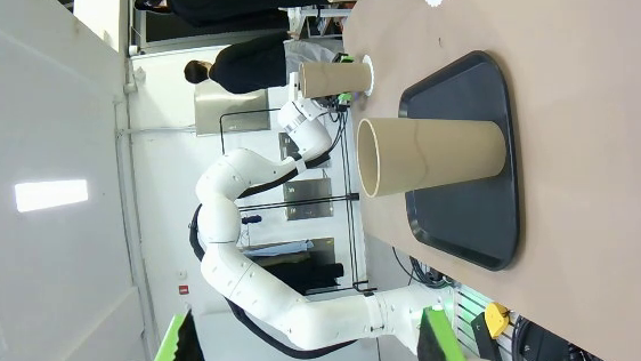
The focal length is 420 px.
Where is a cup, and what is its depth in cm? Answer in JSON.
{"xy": [405, 153], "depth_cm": 40.5}
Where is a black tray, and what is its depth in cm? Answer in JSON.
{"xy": [469, 221], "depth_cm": 53.4}
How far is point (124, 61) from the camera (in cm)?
436.6
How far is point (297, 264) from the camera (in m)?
3.99
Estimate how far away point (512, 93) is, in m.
0.40
